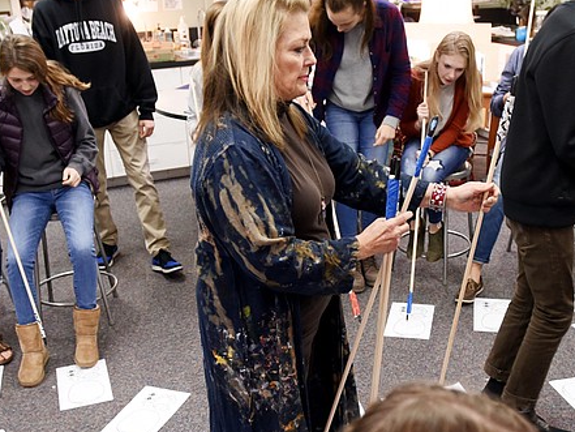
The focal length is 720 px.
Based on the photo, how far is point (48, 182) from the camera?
11.0ft

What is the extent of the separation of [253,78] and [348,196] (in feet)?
1.84

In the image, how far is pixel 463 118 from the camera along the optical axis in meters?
3.76

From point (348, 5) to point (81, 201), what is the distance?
4.88 feet

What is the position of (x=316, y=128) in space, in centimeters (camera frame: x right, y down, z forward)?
(8, -21, 187)

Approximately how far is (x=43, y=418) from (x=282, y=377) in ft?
4.84

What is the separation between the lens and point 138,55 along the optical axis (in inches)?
160

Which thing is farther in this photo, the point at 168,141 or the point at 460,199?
the point at 168,141

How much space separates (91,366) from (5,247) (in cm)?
123

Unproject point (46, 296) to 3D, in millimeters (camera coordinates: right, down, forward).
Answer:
(-1237, 434, 3766)

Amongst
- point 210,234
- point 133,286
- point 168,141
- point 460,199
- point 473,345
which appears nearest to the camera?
point 210,234

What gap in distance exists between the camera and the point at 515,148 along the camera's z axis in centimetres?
224

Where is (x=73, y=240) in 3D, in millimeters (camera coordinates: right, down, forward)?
(-934, 125, 3238)

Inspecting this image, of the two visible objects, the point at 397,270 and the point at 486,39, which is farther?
the point at 486,39

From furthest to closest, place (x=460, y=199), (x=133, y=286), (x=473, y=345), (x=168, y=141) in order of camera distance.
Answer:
(x=168, y=141) > (x=133, y=286) > (x=473, y=345) > (x=460, y=199)

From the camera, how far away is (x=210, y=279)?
67.2 inches

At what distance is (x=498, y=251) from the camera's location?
418cm

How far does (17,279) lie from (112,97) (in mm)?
1237

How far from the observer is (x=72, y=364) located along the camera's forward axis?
3177 millimetres

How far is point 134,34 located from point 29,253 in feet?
4.55

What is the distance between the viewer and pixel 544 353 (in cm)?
229

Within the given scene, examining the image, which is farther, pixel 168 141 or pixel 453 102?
pixel 168 141

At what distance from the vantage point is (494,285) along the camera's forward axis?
3.76 m
